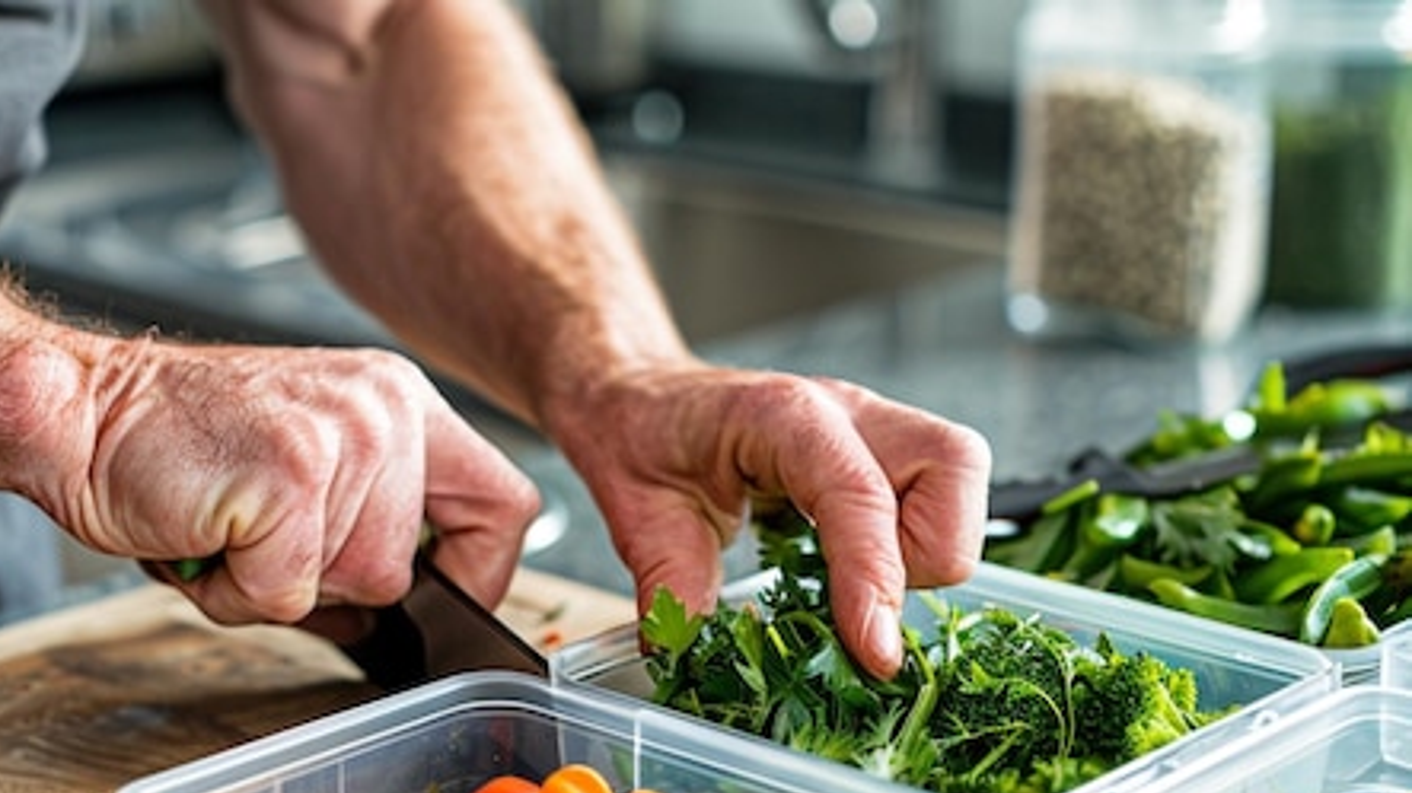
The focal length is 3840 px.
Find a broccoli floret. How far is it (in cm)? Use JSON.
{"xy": [1002, 692], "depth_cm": 91.0}
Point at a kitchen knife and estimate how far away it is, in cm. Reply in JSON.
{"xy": [438, 635], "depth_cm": 98.5}
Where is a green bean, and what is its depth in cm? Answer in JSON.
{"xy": [1228, 609], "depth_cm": 100.1}
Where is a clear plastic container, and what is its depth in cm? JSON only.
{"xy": [457, 756], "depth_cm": 92.9}
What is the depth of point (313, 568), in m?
0.960
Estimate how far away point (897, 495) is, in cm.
97.4
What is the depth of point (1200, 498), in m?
1.055
